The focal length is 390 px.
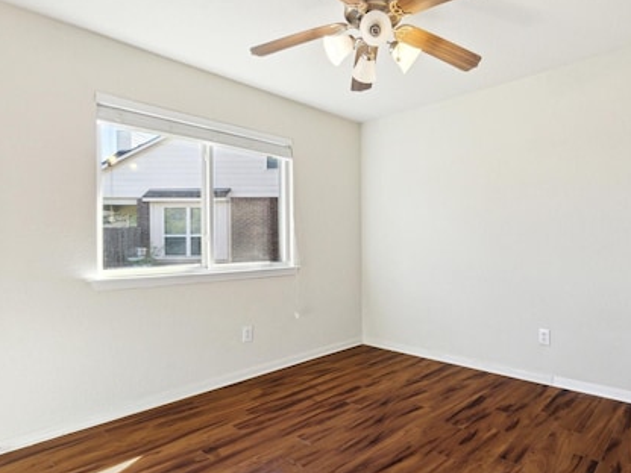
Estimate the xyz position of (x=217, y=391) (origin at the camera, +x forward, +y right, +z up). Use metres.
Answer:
(3.19, -0.72, -1.21)

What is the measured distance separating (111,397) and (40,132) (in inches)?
67.2

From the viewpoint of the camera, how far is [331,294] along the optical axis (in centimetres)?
410

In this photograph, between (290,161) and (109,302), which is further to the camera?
(290,161)

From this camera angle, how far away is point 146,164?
3104mm

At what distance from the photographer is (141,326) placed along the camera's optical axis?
295cm

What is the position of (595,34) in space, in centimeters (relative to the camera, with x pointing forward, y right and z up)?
(228, 181, 131)

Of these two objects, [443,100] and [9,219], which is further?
[443,100]

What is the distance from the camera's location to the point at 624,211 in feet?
7.96

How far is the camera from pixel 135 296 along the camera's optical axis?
2932mm

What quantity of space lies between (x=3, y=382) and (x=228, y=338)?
1332mm

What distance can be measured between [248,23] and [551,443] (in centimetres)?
305

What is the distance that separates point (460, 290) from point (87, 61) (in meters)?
3.26

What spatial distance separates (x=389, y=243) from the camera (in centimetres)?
410

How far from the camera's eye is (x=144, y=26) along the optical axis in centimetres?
263

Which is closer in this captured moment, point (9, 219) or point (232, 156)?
point (9, 219)

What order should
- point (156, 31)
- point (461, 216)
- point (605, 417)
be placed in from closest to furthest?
1. point (605, 417)
2. point (156, 31)
3. point (461, 216)

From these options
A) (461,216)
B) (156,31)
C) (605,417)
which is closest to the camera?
(605,417)

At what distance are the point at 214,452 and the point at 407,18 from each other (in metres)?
2.77

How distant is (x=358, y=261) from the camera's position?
435 centimetres

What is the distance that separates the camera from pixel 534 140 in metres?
2.92

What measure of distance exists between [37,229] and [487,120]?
3325 millimetres

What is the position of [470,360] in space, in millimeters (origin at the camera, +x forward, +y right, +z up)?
(3346, 1426, -1124)
